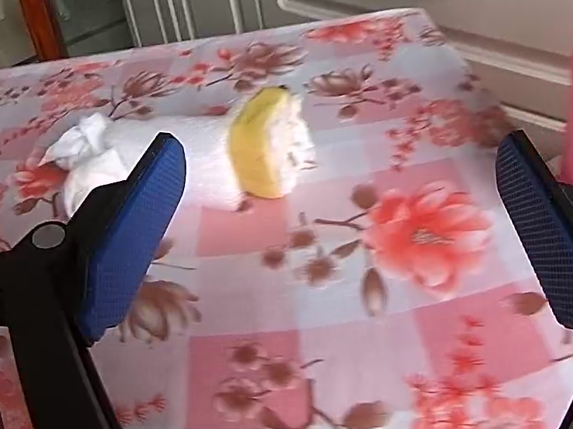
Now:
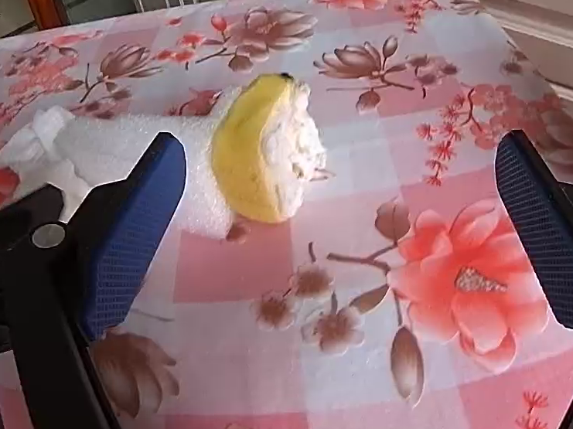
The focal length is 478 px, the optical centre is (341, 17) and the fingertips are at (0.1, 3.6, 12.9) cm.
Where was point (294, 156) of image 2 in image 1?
[289, 147]
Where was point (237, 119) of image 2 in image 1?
[248, 116]
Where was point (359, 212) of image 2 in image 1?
[340, 190]
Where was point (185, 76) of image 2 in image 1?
[198, 96]
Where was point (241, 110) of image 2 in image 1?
[251, 110]
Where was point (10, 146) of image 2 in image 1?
[56, 145]
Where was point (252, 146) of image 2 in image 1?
[259, 134]
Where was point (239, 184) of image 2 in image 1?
[248, 165]
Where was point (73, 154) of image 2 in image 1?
[117, 145]
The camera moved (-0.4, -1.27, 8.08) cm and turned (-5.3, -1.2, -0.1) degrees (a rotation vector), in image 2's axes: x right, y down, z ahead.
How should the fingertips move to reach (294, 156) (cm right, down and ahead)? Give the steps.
In image 1: (289, 147)
Lens distortion: small
Corrected for the turn = (289, 147) rotated by (5.3, 1.2, 0.1) degrees = (300, 100)
Shift in y = 100 - 156 = -56 px
Pixels from centre = 100 - 17 = 83 px
Depth = (focal length × move down - pixels from centre × move ahead) / shift = (478 × (-1.27) - 83 × 8.08) / (-56) = (-607.06 - 670.64) / (-56) = -1277.7 / (-56) = 22.8 cm
Right of the camera ≈ -2.3 cm
Down from the camera ≈ 6.9 cm
Offset = (right, down, depth) - fingertips = (-2.3, 6.9, 22.8) - (0.1, 3.6, 12.9) = (-2.4, 3.3, 9.9) cm
Is that point where the fingertips would close? no
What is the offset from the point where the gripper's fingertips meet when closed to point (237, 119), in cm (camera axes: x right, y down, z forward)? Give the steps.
In image 1: (248, 116)
Lens distortion: small
Corrected for the turn = (248, 116) rotated by (5.3, 1.2, 0.1) degrees = (260, 70)
Shift in y = 70 - 119 = -49 px
Pixels from centre = 70 - 17 = 53 px
Depth = (focal length × move down - pixels from centre × move ahead) / shift = (478 × (-1.27) - 53 × 8.08) / (-49) = (-607.06 - 428.24) / (-49) = -1035.3 / (-49) = 21.1 cm
Right of the camera ≈ -4.7 cm
Down from the camera ≈ 4.7 cm
Offset = (right, down, depth) - fingertips = (-4.7, 4.7, 21.1) - (0.1, 3.6, 12.9) = (-4.8, 1.1, 8.2) cm
Is that point where the fingertips would close? no
